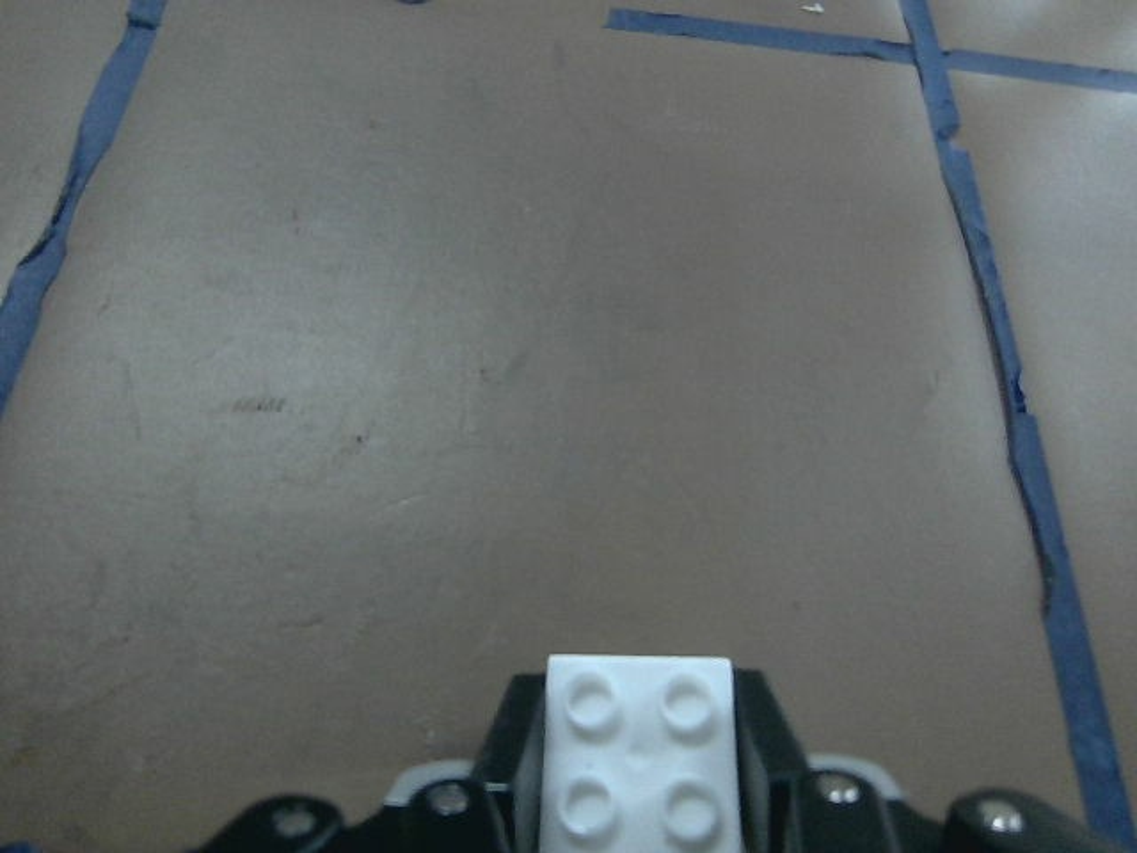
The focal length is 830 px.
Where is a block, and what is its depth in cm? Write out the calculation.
Location: (642, 773)
Edges: (544, 754), (734, 754)
Span in the image = 734 - 544 = 190 px
True span: about 3.1 cm
Depth = focal length * true span / span in the image = 830 * 3.1 / 190 = 13.5 cm
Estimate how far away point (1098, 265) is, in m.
0.234
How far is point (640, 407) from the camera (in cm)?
19.6
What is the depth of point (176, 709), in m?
0.155
